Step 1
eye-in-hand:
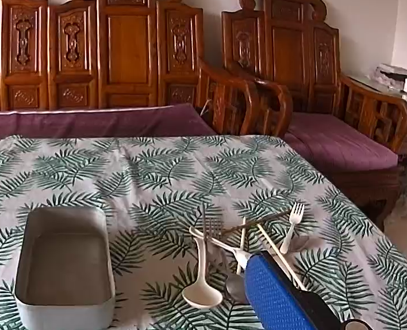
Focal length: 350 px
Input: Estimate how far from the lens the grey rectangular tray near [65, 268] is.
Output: About 472 mm.
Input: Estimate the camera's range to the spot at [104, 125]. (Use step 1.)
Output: About 1290 mm.
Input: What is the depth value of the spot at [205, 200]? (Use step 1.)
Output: About 708 mm.
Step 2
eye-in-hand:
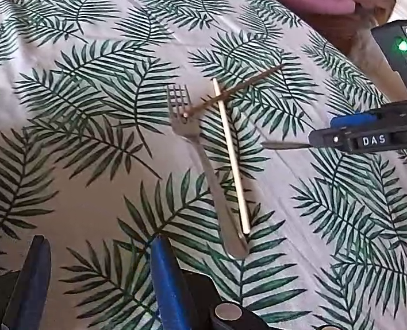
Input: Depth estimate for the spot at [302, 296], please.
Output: About 257 mm.
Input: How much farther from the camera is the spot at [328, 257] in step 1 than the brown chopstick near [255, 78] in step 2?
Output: 176 mm.
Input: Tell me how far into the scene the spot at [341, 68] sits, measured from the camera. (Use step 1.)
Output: About 1927 mm.
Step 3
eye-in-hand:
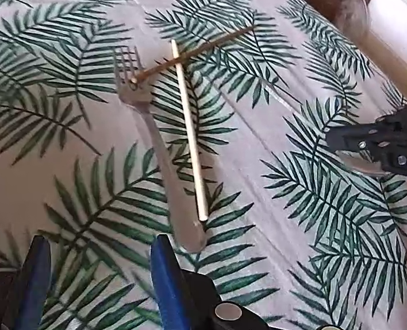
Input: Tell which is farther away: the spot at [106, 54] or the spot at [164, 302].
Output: The spot at [106, 54].
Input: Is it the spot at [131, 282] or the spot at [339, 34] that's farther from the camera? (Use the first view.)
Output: The spot at [339, 34].
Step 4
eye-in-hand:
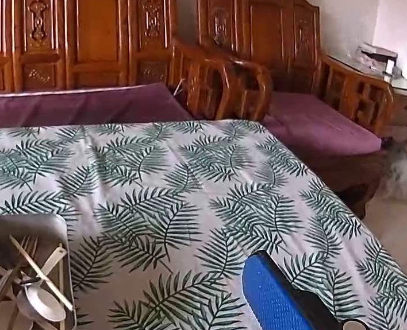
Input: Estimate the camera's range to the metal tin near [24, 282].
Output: About 371 mm.
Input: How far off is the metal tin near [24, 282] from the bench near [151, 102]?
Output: About 1027 mm.
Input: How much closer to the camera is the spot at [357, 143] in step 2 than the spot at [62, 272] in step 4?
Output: 140 mm.
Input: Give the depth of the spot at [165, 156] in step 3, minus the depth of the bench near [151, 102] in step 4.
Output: -1071 mm.
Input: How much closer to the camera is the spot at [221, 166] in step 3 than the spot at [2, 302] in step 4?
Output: 81 mm.
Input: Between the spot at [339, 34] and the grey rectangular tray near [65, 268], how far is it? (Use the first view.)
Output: About 1924 mm.
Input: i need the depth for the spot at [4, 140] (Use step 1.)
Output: About 821 mm.
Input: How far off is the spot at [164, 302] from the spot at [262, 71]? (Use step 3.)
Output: About 295 mm.
